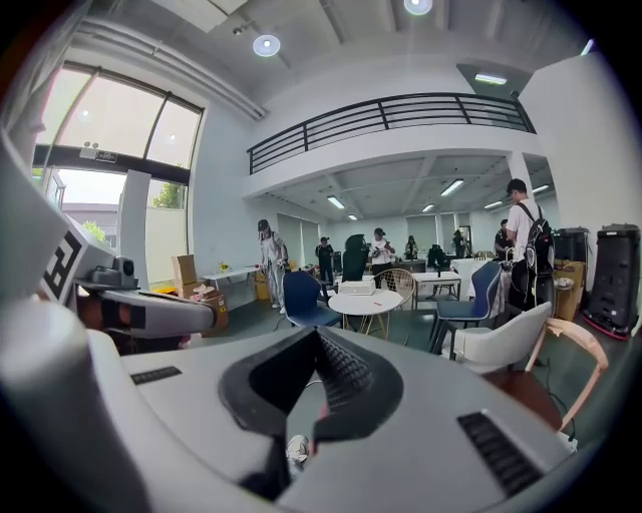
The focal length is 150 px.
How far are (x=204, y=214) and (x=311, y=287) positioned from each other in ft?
8.143

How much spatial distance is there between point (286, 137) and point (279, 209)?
2125 millimetres

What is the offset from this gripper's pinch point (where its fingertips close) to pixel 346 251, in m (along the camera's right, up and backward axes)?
(0.281, 0.068, -1.390)

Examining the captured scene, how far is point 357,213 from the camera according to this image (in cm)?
561.4

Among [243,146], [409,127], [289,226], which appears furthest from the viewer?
[289,226]

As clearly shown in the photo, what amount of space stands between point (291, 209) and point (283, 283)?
4126mm

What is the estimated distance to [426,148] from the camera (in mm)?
1686

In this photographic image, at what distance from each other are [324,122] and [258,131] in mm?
1964

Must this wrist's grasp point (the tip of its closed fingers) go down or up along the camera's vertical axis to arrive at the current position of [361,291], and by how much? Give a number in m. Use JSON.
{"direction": "down", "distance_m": 0.224}

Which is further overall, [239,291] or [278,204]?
[278,204]

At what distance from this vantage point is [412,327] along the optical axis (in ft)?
5.256

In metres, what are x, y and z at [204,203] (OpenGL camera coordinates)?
(-2.167, 0.937, -2.372)

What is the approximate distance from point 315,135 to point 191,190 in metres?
2.605

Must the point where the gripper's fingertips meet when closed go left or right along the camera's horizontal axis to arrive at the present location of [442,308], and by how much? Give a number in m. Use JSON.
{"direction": "right", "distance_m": 1.128}

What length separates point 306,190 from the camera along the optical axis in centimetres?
396.5

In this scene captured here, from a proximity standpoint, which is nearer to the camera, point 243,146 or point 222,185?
point 222,185

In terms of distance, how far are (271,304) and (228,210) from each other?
7.104ft

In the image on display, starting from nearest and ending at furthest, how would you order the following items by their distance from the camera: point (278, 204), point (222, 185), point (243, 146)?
point (222, 185) < point (243, 146) < point (278, 204)

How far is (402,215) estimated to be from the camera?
210.60 inches

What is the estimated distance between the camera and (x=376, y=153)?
1.998 m

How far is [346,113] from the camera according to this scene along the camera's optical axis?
2.252 meters

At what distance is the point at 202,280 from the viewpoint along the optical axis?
213.4cm

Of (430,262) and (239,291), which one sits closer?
(239,291)

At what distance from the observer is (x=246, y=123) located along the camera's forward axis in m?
3.082

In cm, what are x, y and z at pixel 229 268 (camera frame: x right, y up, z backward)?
(-167.6, -27.1, -257.1)

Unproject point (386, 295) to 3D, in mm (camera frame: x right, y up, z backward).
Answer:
(480, -296, -1003)

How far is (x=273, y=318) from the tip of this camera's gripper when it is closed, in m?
2.507
